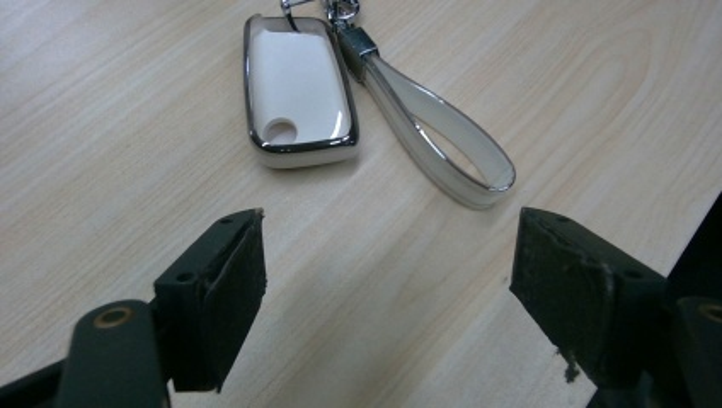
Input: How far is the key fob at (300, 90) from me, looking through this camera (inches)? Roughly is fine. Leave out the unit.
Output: 5
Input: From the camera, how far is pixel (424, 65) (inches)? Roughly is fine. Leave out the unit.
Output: 6
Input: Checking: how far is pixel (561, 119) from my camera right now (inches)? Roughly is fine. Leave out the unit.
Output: 6
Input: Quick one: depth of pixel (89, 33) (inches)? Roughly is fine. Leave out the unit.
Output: 6
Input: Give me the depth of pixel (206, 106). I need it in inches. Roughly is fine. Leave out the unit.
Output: 6
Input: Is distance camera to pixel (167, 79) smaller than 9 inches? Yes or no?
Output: yes
